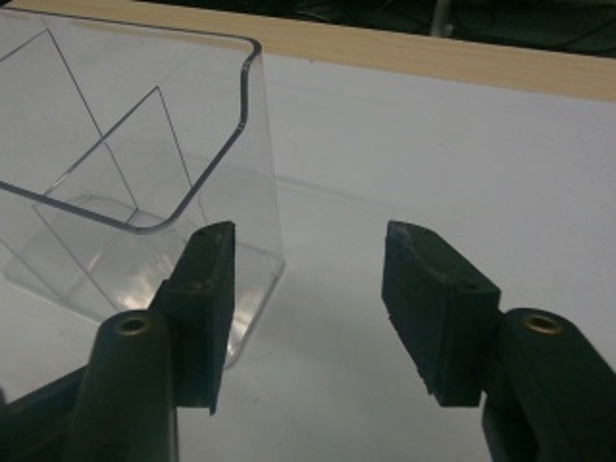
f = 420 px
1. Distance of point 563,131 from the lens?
236 millimetres
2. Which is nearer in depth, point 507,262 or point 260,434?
point 260,434
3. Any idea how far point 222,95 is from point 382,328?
106 millimetres
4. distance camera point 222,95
126 millimetres
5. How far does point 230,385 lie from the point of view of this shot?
154 millimetres
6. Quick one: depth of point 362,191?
215 millimetres
